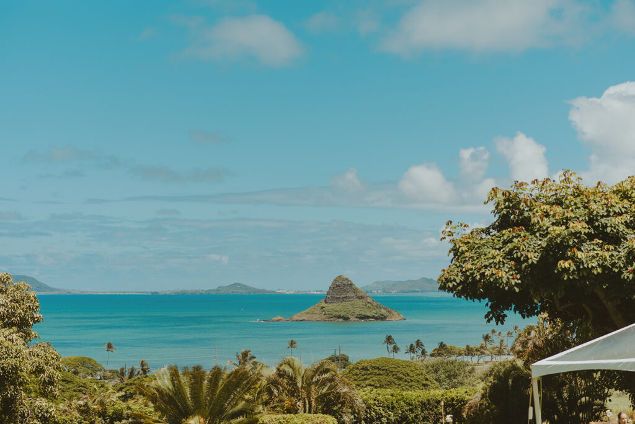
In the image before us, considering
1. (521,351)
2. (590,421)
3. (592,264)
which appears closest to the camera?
(592,264)

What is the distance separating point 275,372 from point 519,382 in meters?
7.69

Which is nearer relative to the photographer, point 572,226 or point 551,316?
point 572,226

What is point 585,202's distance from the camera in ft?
39.8

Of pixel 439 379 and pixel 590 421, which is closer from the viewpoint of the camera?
pixel 590 421

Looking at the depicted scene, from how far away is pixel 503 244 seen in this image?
42.1ft

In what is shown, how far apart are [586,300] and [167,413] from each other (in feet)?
36.2

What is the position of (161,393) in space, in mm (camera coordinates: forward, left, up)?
(14219, 4114, -4793)

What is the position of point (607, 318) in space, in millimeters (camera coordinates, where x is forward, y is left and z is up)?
(13258, -7130, -2608)

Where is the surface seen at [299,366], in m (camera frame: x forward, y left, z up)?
(18.23, 0.60, -5.22)

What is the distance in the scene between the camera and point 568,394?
15148 mm

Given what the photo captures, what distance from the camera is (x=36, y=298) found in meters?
13.7

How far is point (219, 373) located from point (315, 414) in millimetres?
3841

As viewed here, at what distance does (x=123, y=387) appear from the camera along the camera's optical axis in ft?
148

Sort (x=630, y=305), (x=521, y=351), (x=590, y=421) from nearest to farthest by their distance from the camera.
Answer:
(x=630, y=305) < (x=590, y=421) < (x=521, y=351)

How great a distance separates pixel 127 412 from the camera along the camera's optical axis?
58.3 feet

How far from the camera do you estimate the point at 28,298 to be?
13.5m

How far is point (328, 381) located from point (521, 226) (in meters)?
8.88

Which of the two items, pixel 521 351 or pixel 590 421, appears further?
pixel 521 351

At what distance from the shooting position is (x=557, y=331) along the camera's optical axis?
647 inches

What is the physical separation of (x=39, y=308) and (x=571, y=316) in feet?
45.9

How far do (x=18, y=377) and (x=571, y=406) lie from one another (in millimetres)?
14207

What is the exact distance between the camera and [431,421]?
20.6 meters
